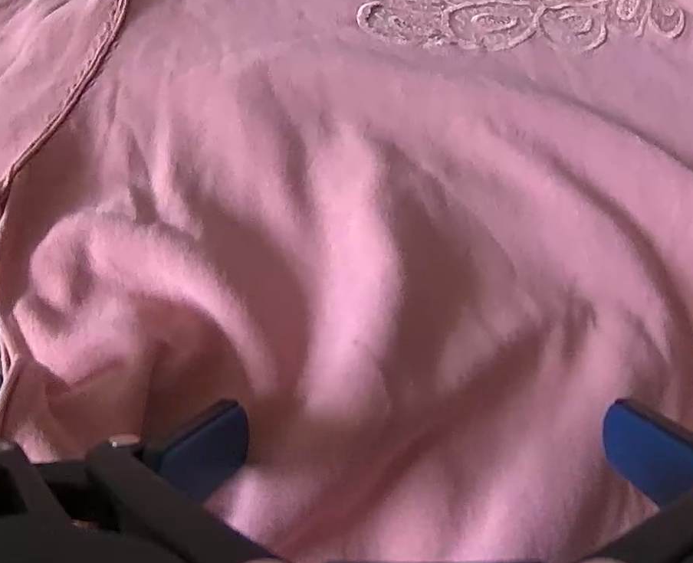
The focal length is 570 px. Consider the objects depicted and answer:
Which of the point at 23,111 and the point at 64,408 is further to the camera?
the point at 23,111

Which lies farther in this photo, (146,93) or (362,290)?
(146,93)

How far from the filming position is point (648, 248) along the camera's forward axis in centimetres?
20.0

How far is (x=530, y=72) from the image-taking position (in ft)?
0.777

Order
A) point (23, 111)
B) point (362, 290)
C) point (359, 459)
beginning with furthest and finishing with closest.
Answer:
point (23, 111), point (362, 290), point (359, 459)

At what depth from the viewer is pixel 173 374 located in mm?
156

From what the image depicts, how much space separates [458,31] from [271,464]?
0.668ft

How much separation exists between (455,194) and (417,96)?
0.159 ft

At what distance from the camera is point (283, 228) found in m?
0.187

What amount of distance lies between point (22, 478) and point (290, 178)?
0.460 feet

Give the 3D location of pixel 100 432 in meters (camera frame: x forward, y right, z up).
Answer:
(0.134, -0.064, -0.038)

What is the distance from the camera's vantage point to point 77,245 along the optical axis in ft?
0.571

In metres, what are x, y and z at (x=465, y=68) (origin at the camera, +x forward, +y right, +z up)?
(0.233, 0.050, 0.093)

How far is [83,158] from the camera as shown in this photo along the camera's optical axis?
7.57 inches

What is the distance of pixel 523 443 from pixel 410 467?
0.035 meters

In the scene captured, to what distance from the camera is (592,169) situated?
0.703 ft

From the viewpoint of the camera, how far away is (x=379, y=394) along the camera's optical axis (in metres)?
0.159

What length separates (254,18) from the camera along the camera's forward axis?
23.4cm

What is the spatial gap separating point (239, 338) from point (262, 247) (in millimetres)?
33

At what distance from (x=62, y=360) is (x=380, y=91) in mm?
152

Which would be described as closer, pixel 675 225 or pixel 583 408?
pixel 583 408

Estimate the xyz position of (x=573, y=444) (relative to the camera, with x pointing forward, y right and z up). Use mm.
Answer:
(161, 68, -51)

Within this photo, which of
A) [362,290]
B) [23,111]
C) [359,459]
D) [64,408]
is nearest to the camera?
[64,408]
